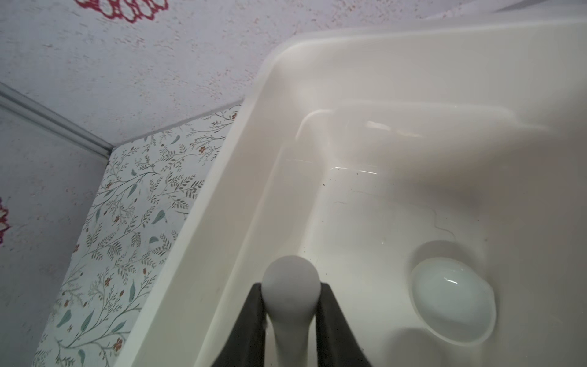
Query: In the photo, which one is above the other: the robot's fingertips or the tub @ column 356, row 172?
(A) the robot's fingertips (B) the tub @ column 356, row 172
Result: (B)
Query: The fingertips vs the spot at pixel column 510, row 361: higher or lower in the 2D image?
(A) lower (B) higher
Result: (B)
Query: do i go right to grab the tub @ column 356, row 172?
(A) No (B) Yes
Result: (B)
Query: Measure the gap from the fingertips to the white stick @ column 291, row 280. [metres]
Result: 0.018 metres
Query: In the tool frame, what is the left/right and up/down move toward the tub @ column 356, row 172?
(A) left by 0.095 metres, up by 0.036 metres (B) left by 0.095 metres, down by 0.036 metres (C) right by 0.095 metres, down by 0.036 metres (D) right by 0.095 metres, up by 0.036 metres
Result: (C)
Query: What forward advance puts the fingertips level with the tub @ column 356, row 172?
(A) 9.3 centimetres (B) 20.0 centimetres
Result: (B)
